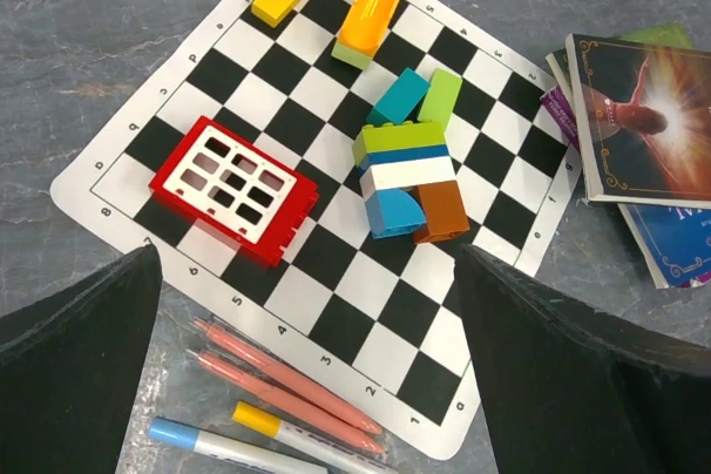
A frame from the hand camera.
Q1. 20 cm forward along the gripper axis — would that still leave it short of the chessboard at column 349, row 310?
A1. no

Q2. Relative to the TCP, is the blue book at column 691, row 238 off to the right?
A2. yes

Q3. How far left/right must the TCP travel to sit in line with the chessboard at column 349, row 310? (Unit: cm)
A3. Roughly 2.7 cm right for the chessboard at column 349, row 310.

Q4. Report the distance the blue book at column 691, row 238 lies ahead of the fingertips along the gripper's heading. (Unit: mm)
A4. Looks like 141 mm.

